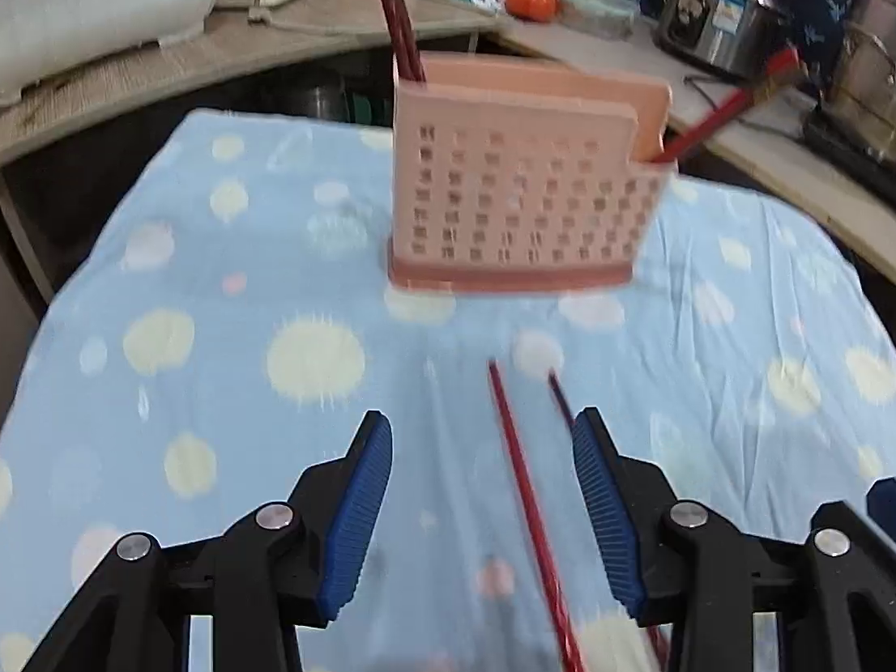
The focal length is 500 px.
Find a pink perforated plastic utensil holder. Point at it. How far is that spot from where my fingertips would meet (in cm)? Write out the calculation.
Where the fingertips would meet: pixel (479, 420), depth ≈ 13.1 cm
Pink perforated plastic utensil holder: pixel (526, 182), depth ≈ 29.7 cm
Forward = object depth − fingertip depth = 29.7 − 13.1 = 16.6 cm
Right of the fingertips ≈ 2.9 cm
Down from the fingertips ≈ -10.0 cm
Total distance = √(forward² + right² + down²) = √(16.6² + 2.9² + (-10.0)²) = 19.6 cm
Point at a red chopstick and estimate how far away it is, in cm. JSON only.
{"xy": [571, 661], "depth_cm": 18.1}
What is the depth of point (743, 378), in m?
0.32
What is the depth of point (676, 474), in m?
0.27
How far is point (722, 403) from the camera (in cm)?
30.6
